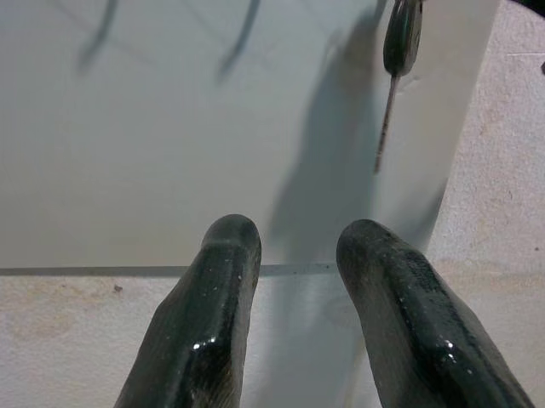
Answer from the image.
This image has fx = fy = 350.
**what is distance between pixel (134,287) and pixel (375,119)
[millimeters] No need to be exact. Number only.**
164

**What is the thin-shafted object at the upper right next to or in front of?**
The thin shaft is in front of the smooth, pale grey panel.

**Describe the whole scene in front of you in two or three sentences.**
My two glossy black gripper fingers reach in from the bottom over a smooth, pale grey panel and a rougher off-white surface. Near the top right is an object with a dark, rounded handle-like part and a thin shaft pointing down. Soft shadows fall across the panel.

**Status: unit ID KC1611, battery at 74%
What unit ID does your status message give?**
KC1611

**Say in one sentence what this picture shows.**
It shows two shiny black gripper fingers in front of a pale panel, with a dark-handled, thin-shafted object near the top right.

